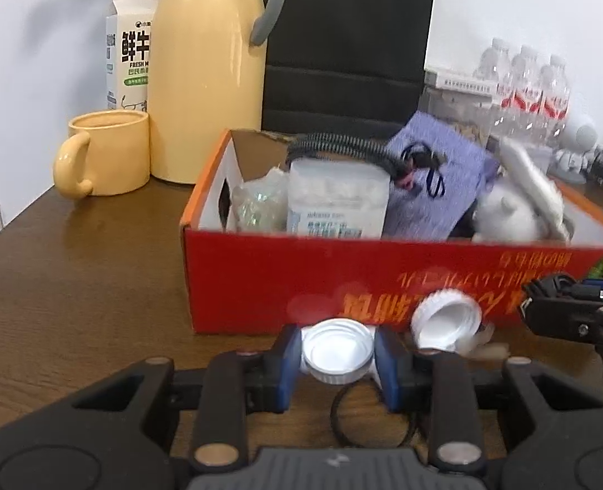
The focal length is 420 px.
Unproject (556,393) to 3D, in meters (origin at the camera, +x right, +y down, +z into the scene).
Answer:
(0.057, 0.034, 0.077)

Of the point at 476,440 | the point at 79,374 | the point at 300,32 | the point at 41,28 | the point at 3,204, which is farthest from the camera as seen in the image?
the point at 3,204

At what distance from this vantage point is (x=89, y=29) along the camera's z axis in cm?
59.1

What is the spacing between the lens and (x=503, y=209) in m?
0.283

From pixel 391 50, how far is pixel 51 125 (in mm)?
625

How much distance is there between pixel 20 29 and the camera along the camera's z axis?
1.888 ft

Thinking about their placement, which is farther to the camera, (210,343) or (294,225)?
(294,225)

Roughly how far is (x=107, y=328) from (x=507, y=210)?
0.950 feet

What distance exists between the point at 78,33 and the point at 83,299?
22.97 inches

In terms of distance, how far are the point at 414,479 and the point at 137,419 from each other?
0.165ft

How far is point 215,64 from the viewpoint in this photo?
0.401 meters

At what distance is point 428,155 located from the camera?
0.265 metres

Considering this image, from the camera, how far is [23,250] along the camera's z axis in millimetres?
307

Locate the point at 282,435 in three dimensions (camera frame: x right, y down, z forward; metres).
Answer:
(-0.010, 0.091, 0.184)

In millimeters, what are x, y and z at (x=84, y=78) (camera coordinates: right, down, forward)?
(-398, -293, 631)

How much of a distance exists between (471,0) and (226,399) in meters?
0.740

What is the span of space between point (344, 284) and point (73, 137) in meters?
0.317

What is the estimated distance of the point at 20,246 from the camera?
1.020 ft

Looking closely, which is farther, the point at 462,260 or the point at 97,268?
the point at 97,268

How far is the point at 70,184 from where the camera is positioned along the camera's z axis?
0.363 m

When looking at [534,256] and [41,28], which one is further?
[41,28]

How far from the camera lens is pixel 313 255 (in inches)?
8.55

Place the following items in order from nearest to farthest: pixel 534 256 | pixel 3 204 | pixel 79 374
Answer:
pixel 79 374
pixel 534 256
pixel 3 204
